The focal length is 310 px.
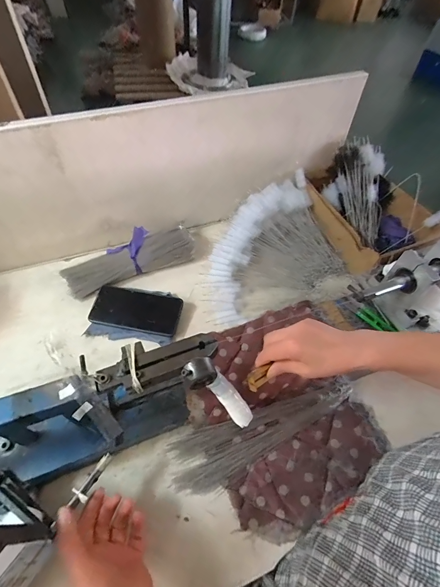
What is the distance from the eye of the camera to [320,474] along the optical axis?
43.4 centimetres

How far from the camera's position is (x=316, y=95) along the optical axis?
59.1 cm

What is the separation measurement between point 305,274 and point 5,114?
1.205 metres

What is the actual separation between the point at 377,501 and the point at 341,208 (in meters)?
0.595

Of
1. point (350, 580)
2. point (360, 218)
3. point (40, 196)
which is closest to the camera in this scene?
point (350, 580)

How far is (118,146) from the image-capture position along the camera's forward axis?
53.1cm

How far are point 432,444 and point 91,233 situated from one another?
646 millimetres

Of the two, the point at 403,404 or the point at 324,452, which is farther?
the point at 403,404

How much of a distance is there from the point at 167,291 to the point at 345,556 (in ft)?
1.556

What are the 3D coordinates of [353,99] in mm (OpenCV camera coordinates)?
(274, -397, 629)

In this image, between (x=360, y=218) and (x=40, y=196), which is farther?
(x=360, y=218)

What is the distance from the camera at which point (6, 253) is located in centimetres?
59.4

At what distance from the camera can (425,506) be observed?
0.234 metres

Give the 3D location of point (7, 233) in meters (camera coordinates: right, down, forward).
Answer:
(-0.394, -0.110, 0.568)

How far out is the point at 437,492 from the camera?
241 millimetres

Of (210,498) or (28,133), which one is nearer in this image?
(210,498)

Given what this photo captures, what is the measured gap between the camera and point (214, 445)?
45.1 centimetres

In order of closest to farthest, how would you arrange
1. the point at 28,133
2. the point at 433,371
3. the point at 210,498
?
1. the point at 433,371
2. the point at 210,498
3. the point at 28,133

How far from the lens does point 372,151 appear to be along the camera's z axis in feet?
2.218

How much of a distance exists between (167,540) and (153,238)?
19.27 inches

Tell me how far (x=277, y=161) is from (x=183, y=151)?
238 millimetres

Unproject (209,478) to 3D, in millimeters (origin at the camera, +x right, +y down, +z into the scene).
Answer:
(-14, 258, 429)

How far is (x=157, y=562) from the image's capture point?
38.0 cm
